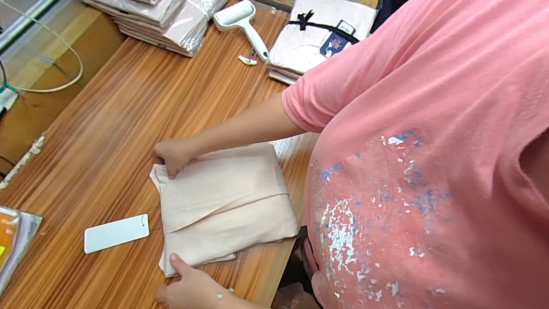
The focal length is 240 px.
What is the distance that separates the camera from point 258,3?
0.71m

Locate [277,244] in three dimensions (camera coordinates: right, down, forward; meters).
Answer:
(0.006, 0.181, 0.483)

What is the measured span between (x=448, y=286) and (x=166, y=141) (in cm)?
46.0

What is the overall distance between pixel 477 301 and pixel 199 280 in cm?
35.6

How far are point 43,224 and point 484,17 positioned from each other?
0.72 m

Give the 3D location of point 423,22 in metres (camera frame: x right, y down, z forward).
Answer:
(0.126, -0.112, 0.203)

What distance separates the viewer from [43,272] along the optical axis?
446 millimetres

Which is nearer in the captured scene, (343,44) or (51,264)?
(51,264)

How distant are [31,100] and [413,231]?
2.389 ft

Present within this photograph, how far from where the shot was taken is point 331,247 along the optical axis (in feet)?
0.79

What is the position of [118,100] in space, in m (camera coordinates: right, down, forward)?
(-0.384, -0.133, 0.588)

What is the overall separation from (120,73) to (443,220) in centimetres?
72.1

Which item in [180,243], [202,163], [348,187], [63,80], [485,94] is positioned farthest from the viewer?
[63,80]

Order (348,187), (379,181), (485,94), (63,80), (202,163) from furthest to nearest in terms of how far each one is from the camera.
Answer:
(63,80)
(202,163)
(348,187)
(379,181)
(485,94)

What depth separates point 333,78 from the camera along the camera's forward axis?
0.31 meters

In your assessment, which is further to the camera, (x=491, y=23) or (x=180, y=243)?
(x=180, y=243)

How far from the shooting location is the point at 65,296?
1.433ft

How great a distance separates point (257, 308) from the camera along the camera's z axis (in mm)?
341

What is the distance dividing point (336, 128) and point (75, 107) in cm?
62.9

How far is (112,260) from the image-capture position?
1.502 ft

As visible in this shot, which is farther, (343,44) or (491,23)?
(343,44)

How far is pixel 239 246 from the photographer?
44.9 centimetres

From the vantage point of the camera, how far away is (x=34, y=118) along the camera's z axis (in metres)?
0.53
